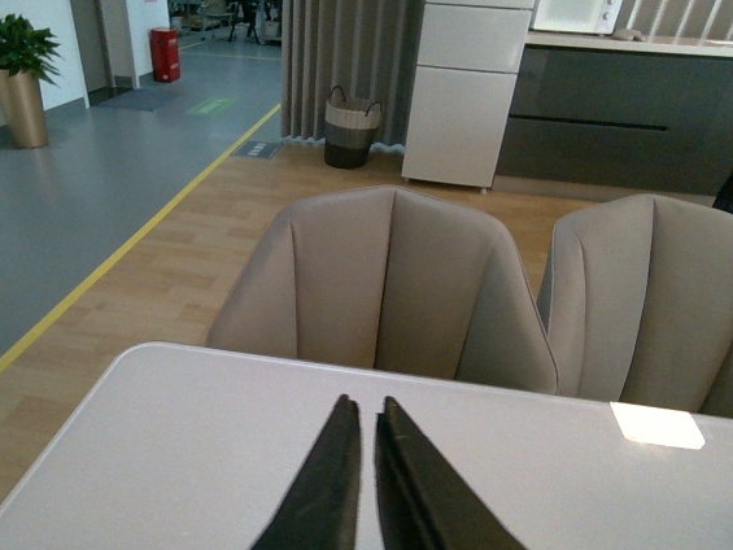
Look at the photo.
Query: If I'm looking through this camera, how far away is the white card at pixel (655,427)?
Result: Roughly 61.9 cm.
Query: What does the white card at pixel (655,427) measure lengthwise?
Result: Roughly 9.8 cm.
